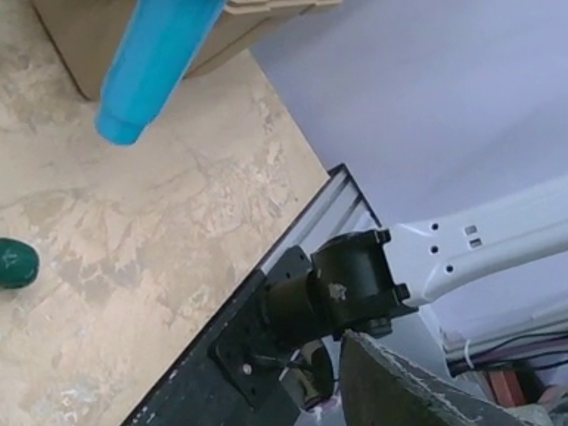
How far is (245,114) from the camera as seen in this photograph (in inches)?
29.42

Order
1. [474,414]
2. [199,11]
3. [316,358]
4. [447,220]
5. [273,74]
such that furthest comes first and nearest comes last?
[273,74], [316,358], [447,220], [199,11], [474,414]

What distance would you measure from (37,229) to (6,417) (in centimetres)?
14.2

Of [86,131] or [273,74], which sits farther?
[273,74]

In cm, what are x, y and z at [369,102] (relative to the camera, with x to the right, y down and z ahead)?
(10.1, -13.5, 81.1)

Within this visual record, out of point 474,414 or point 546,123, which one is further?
point 546,123

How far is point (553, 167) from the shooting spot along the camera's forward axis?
76.4 cm

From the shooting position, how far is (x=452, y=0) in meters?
0.729

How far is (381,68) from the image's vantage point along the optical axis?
788 millimetres

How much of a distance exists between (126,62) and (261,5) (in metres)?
0.240

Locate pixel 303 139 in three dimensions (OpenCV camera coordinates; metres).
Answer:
(0.021, -0.094, 0.831)

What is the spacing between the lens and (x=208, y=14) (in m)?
0.252

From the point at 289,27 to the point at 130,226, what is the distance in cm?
39.0

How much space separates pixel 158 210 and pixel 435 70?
0.382 m

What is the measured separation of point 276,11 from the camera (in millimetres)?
525

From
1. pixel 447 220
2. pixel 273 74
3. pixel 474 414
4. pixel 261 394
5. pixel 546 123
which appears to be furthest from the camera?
pixel 273 74

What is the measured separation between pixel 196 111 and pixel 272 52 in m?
0.199

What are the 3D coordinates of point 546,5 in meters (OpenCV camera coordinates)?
(0.262, -0.210, 0.700)

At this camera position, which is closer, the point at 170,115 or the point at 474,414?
the point at 474,414

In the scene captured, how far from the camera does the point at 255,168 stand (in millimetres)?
718

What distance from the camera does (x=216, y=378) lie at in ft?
1.760

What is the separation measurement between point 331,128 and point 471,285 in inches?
10.78

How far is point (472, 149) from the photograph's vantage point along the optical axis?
0.791m
